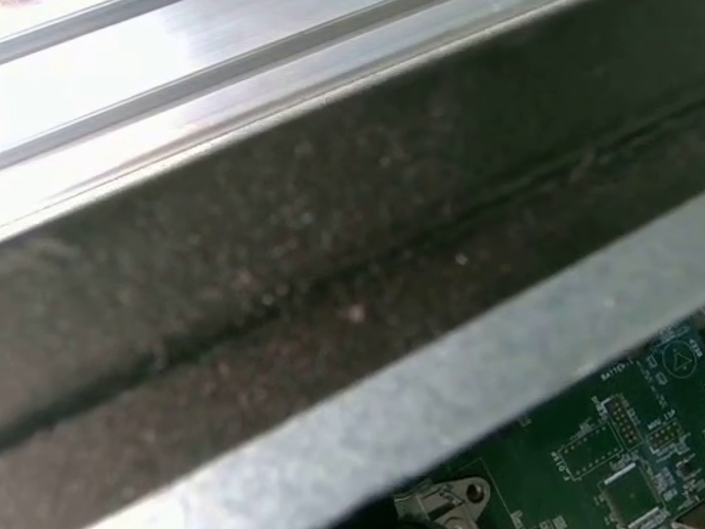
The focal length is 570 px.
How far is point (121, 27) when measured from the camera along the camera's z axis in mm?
205

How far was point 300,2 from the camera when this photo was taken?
0.218 meters

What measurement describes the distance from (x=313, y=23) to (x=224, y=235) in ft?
0.694

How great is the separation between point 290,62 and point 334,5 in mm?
31

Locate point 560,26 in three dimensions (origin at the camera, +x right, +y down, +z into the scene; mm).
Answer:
(12, -13, 32)

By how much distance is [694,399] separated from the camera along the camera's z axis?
193mm

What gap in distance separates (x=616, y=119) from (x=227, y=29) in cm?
20.6

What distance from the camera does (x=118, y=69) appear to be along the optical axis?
7.94 inches

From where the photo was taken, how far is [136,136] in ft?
0.650

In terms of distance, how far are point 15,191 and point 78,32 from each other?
2.51 inches

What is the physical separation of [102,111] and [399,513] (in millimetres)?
167

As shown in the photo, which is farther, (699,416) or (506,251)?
(699,416)

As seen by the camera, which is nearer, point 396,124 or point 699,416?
point 396,124

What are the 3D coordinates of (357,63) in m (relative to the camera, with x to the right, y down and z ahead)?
(0.002, -0.077, 0.217)

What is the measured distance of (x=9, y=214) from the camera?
18.7 centimetres

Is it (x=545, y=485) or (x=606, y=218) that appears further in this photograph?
(x=545, y=485)

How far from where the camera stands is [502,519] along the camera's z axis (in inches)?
6.87

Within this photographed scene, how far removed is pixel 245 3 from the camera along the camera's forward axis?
0.703 ft

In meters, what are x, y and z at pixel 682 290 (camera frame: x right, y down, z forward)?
(0.018, 0.001, 0.032)

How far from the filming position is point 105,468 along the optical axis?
24 millimetres

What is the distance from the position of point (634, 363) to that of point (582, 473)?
0.041 meters
